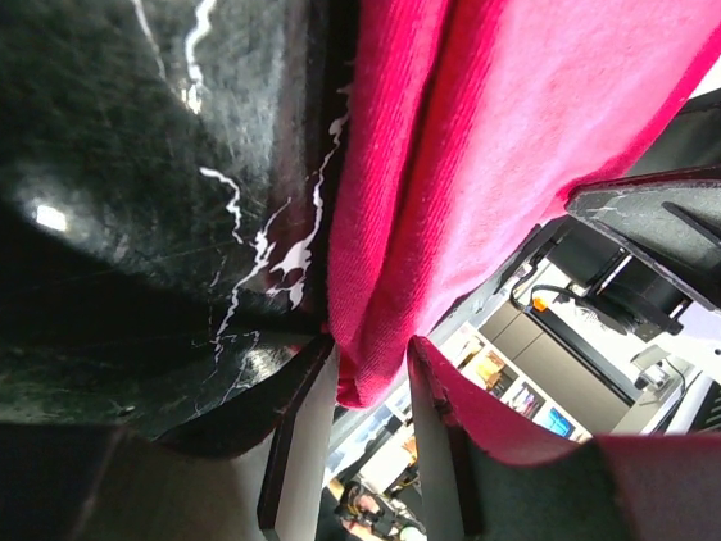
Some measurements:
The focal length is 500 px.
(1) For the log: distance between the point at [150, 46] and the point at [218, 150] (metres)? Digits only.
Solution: 0.016
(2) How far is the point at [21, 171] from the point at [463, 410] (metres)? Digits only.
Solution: 0.072
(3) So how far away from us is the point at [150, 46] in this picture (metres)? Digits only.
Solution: 0.042
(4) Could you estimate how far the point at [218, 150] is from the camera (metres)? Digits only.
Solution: 0.057
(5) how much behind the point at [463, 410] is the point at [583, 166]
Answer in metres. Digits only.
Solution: 0.093
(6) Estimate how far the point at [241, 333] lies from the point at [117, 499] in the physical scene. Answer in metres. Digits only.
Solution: 0.070
